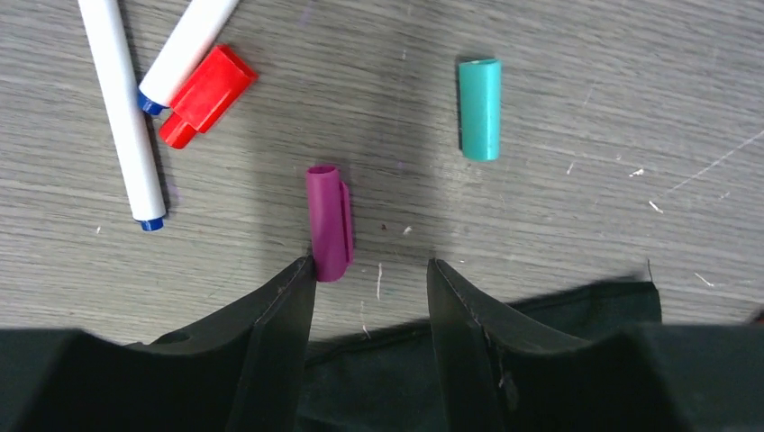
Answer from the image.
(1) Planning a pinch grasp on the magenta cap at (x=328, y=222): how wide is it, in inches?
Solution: 0.6 inches
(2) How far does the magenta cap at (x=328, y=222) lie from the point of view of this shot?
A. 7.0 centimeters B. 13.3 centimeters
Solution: B. 13.3 centimeters
